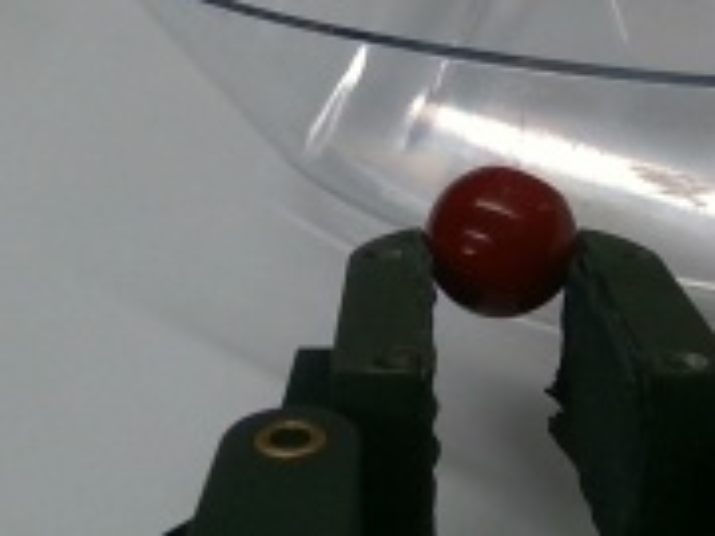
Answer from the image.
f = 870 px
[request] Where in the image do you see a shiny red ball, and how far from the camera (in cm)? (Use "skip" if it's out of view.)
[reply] (x=498, y=240), 8.5 cm
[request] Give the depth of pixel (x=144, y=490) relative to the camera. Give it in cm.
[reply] 14.0 cm
